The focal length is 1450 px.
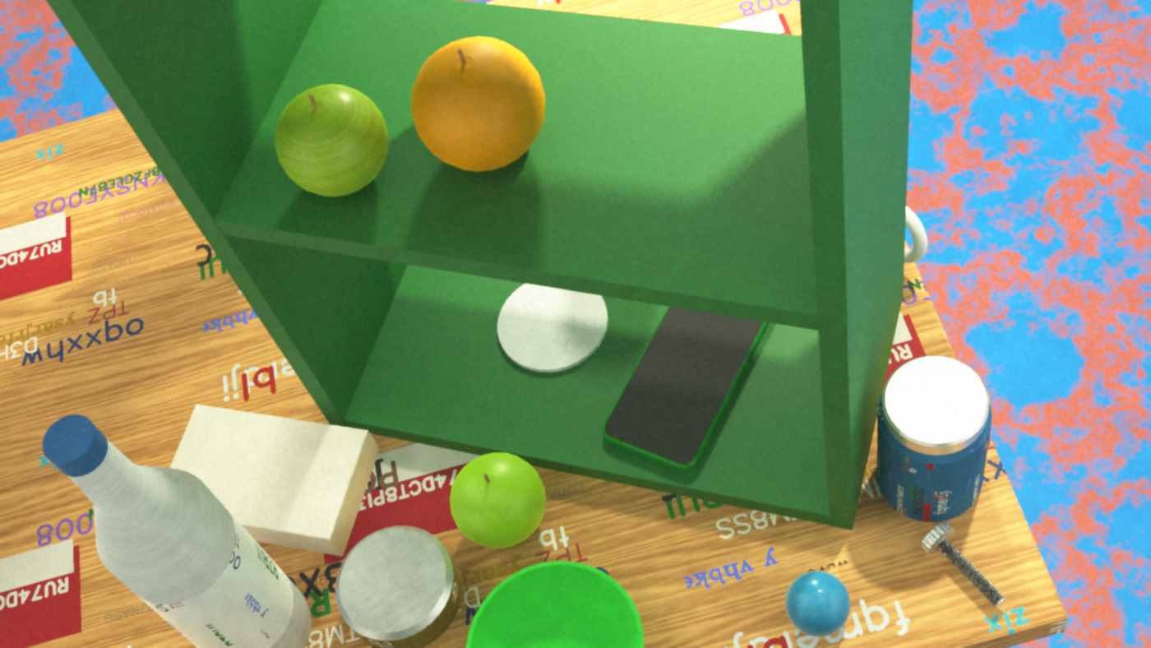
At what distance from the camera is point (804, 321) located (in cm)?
79.1

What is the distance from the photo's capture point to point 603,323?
111.0cm

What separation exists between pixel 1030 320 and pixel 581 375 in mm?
1159

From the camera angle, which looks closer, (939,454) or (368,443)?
(939,454)

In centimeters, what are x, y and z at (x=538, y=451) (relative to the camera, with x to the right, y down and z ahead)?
(-2.7, 9.4, 106.5)

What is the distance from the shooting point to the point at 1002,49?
2.321m

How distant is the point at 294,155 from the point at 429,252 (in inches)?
3.76

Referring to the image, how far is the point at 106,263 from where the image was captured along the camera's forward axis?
1252 mm

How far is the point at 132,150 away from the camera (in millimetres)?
1318

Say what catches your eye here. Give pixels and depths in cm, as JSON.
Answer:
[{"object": "jar", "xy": [932, 438], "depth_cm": 90.8}, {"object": "box", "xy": [281, 474], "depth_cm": 107.4}]

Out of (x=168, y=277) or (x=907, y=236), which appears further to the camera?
(x=907, y=236)

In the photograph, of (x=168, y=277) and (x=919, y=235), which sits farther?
(x=168, y=277)

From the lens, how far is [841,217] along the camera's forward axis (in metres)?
0.698

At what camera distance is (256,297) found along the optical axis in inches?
38.01

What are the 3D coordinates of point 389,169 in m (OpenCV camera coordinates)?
(-0.114, -0.094, 0.887)

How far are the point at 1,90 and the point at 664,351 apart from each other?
1994 millimetres

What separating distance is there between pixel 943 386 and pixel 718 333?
205mm

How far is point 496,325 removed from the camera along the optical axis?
1.130m
